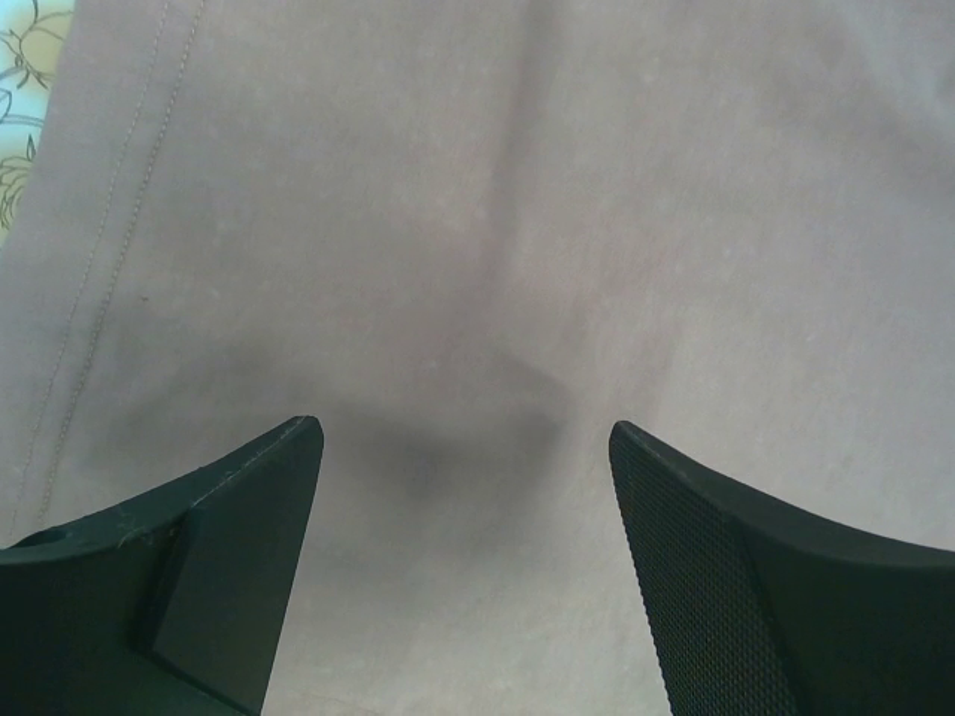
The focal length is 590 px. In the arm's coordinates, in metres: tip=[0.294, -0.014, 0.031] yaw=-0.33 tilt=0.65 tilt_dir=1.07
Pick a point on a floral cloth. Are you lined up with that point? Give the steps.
Floral cloth: at (35, 26)
Where the gripper would land if lowered vertically: (453, 411)
Gap right in the image ≈ -0.098 m
Gap up in the image ≈ 0.097 m
Image right, in the arm's axes = (cos(yaw), sin(yaw)) = (cos(-0.33), sin(-0.33)) = (0.946, -0.324)
Image up, in the arm's axes = (-sin(yaw), cos(yaw)) = (0.324, 0.946)
Move = gap right · image right + gap up · image up = -0.098 · (0.946, -0.324) + 0.097 · (0.324, 0.946) = (-0.061, 0.124) m
Goal = tip + move = (0.294, -0.014) + (-0.061, 0.124) = (0.233, 0.110) m
Distance to move = √((-0.061)² + 0.124²) = 0.138 m
Lined up (within 0.02 m)? 0.138 ≥ 0.02, so no
